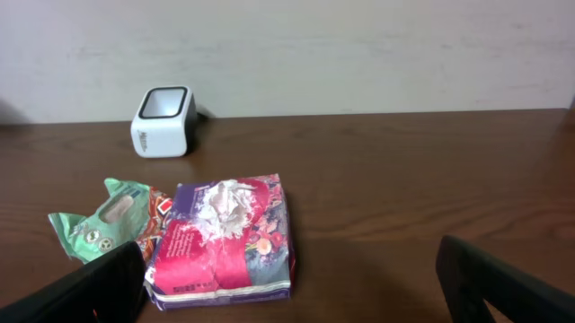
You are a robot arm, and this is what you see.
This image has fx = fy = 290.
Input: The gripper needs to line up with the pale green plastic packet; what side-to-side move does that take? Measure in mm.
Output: left by 191 mm
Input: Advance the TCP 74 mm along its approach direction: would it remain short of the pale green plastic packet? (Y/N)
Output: Y
